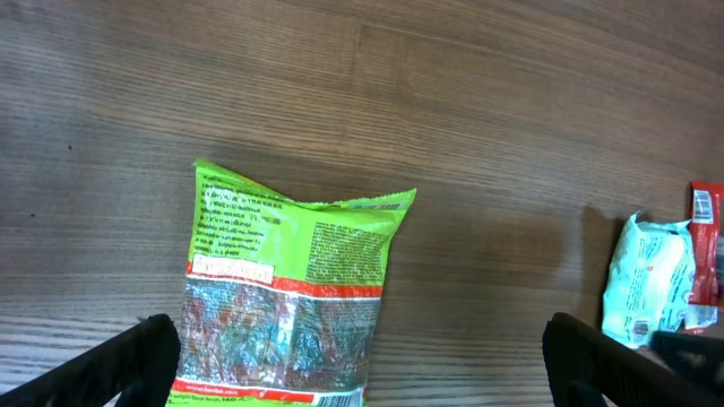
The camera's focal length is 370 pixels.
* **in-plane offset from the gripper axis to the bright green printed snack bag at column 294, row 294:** Left 0.043 meters, down 0.081 meters.
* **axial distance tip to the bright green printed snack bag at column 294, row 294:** 0.113 meters.
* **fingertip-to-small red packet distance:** 0.436 meters.
